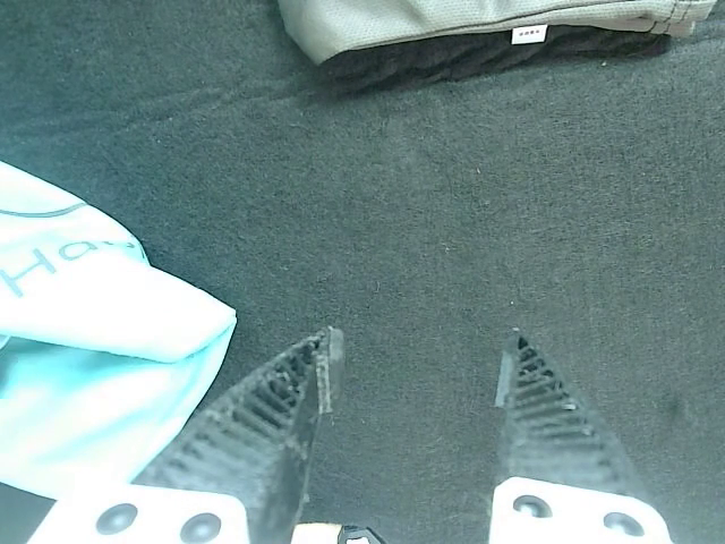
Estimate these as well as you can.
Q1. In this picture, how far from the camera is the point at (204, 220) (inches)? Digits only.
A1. 9.4

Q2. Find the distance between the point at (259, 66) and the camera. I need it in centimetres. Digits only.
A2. 22.8

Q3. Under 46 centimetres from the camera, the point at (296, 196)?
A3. yes

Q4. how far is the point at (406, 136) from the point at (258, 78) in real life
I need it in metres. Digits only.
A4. 0.070

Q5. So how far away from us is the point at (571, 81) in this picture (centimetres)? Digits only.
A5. 22.8

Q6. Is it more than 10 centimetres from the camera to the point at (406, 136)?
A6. yes

